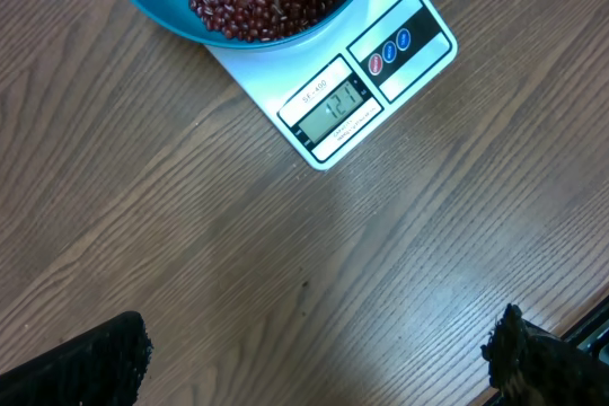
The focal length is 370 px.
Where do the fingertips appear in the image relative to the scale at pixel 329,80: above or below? below
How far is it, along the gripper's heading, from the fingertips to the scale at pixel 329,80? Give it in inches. roughly 8.9 in
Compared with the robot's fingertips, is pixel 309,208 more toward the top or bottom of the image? top
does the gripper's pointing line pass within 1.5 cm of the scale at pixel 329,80 no
